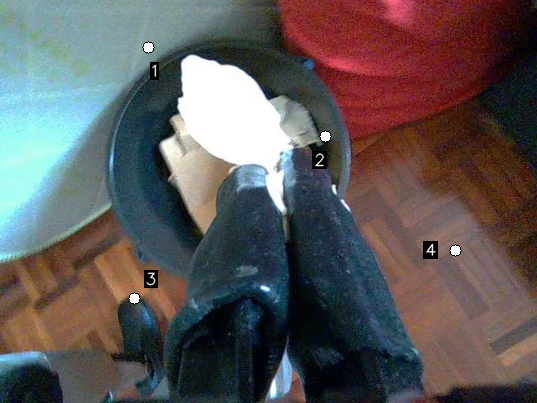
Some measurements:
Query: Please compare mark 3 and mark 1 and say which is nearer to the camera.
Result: mark 1
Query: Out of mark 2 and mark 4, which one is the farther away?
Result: mark 4
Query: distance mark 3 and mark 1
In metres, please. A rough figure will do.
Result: about 0.47 meters
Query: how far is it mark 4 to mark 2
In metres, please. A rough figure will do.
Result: about 0.39 meters
